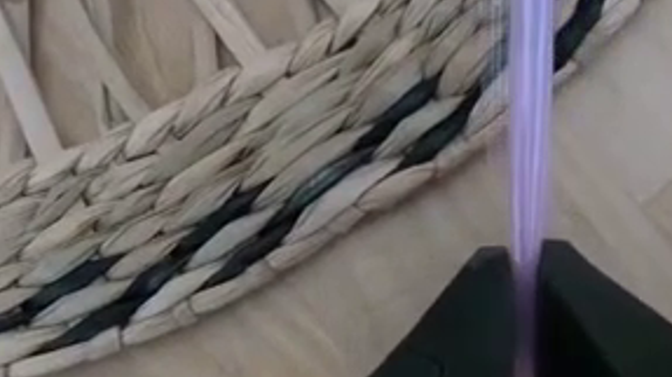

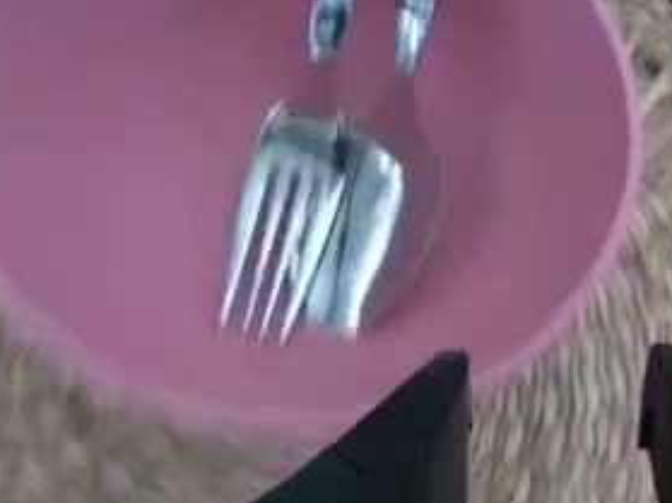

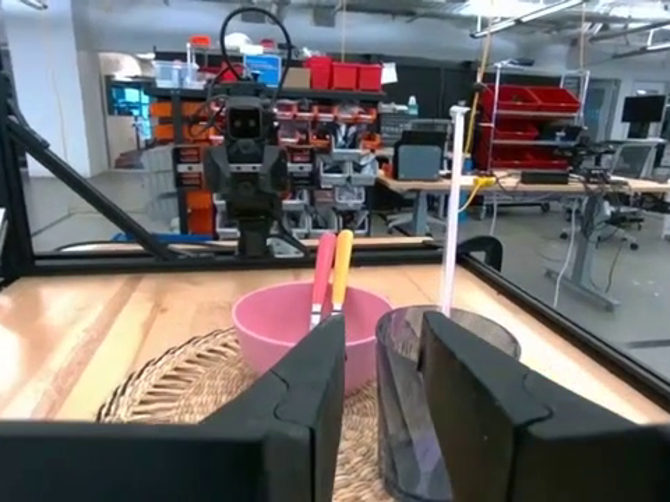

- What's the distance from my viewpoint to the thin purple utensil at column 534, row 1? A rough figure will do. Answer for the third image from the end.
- I'd estimate 4 in.
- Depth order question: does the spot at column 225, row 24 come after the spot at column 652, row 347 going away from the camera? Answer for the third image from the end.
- yes
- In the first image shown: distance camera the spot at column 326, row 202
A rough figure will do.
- Looks like 4 in.
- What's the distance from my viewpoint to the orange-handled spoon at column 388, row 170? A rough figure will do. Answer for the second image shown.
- 8 in from the camera.
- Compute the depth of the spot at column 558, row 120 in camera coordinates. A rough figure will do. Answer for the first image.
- Somewhere near 4 in.
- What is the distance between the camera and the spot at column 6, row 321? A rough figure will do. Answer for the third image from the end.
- 5 in.
